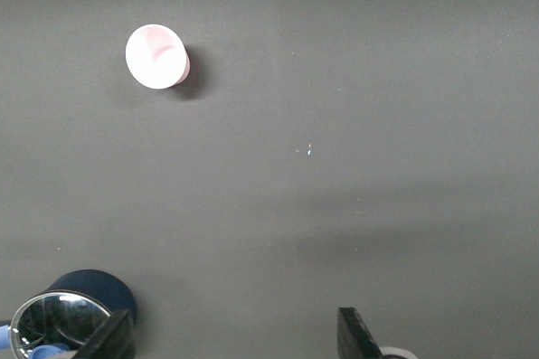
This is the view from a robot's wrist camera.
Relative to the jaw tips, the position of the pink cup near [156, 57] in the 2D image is higher.
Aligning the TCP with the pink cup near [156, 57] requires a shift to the left.
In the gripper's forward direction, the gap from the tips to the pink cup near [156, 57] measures 13 inches.
